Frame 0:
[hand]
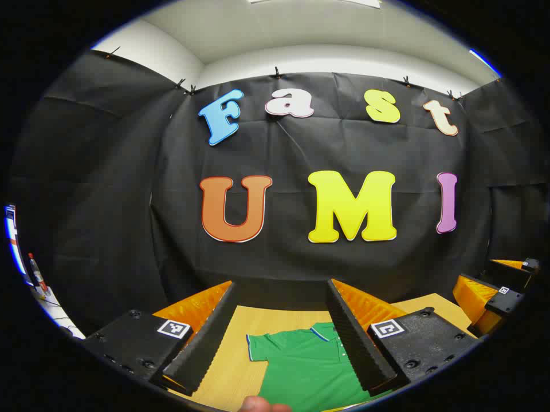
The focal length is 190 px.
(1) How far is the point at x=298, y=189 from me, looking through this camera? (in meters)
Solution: I'd say 0.690 m.
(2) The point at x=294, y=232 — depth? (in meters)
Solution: The depth is 0.673 m.
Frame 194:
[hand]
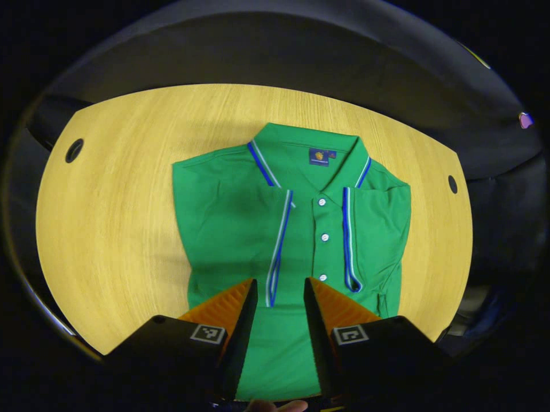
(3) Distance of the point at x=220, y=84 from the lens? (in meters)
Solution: About 0.243 m.
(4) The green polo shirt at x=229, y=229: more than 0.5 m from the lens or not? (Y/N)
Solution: N
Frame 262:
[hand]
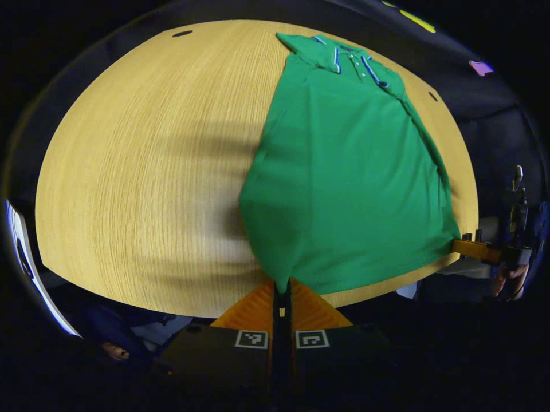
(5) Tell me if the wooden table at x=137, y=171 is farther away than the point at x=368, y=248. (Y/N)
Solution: N
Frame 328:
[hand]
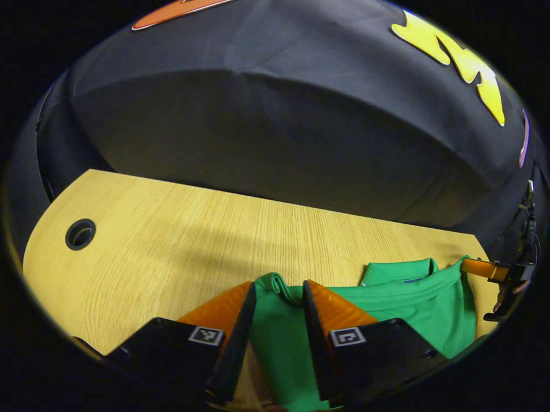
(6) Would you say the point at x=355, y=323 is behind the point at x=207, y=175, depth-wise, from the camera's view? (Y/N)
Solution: N
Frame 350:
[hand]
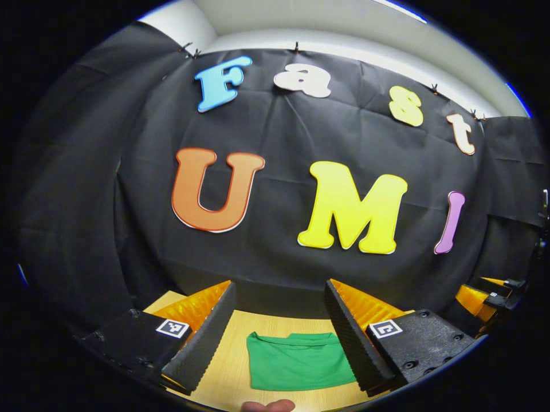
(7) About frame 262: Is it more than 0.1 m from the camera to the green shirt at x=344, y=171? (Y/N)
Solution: Y
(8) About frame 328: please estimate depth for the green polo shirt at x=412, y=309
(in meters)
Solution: It's roughly 0.133 m from the lens.
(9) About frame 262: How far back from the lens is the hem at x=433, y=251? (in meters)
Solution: It's roughly 0.211 m from the lens.
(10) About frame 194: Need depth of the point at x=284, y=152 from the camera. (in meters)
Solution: Around 0.217 m.
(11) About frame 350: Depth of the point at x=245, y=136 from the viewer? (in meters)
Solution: The camera is 0.561 m from the point at x=245, y=136.
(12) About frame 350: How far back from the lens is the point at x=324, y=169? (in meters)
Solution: Its depth is about 0.544 m.
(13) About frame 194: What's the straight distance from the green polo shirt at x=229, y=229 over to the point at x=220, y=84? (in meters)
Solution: The distance is about 0.279 m.
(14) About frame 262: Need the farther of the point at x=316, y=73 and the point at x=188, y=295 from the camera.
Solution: It would be the point at x=316, y=73.
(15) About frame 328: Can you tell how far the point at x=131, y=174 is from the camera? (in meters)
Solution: Roughly 0.234 m.
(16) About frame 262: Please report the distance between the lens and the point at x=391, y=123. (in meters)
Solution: Depth: 0.221 m.
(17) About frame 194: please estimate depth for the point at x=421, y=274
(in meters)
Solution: That's 0.216 m.
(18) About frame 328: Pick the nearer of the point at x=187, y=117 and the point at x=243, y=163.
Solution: The nearer one is the point at x=187, y=117.
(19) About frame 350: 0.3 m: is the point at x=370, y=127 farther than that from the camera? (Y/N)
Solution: Y
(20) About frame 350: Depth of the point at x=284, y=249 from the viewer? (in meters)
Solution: That's 0.542 m.
